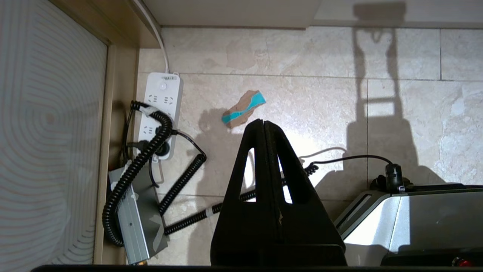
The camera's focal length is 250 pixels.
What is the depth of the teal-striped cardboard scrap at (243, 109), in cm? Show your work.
True size ≈ 13.1 cm
Endpoints: (226, 125), (261, 93)
Size in pixels = √((261 - 226)² + (125 - 93)²) = 47 px
Depth = focal length × true size / size in pixels = 250 × 13.1 / 47 = 69.7 cm
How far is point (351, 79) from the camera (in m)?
0.670
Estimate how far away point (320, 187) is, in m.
0.657
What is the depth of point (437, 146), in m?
0.652
